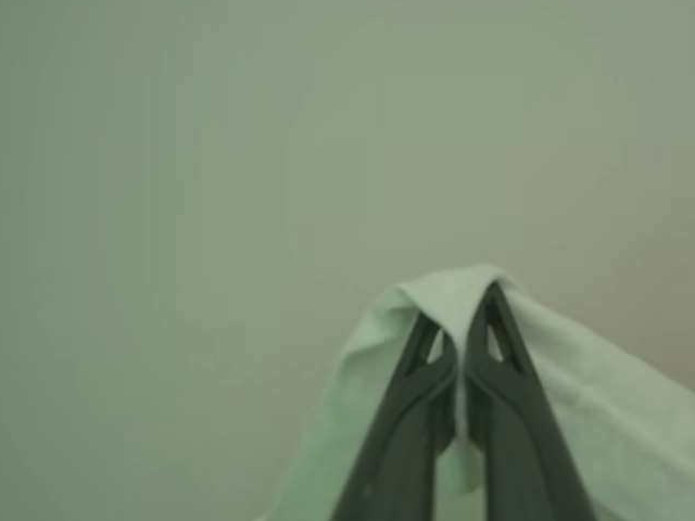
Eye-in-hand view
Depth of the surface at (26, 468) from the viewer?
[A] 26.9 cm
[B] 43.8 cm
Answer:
A
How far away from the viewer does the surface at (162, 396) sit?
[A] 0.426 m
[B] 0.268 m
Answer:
B
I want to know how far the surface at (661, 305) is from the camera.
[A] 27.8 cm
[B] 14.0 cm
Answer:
A
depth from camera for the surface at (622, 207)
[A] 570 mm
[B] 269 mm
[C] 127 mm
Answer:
B
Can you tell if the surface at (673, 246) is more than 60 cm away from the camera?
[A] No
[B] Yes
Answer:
A
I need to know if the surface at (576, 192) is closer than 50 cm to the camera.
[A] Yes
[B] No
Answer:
A
